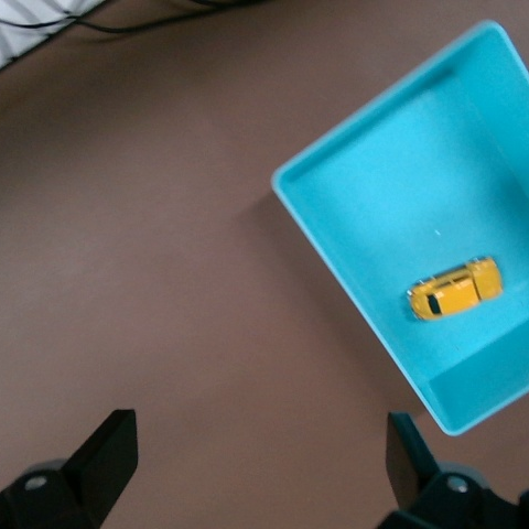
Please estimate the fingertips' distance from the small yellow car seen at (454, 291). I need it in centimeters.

about 37.4 cm

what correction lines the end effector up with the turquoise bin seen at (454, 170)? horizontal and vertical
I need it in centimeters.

right 19.9 cm; up 13.2 cm

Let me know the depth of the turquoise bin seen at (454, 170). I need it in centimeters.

about 49.1 cm

